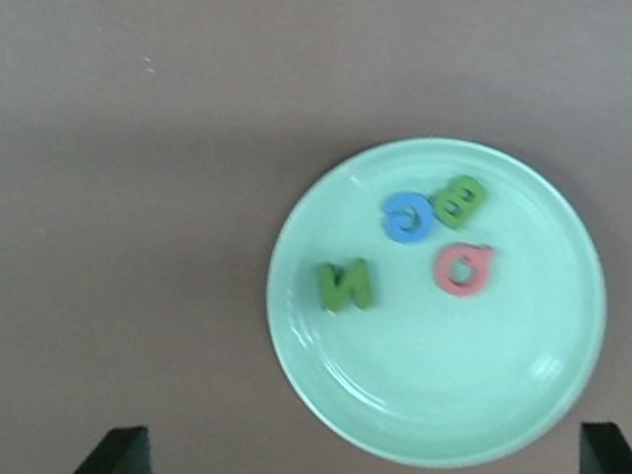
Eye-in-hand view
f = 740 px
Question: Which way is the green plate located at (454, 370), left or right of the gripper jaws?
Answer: right

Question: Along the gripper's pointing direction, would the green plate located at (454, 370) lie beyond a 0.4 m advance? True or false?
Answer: false

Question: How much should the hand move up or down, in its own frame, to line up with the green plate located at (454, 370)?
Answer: 0.099 m down

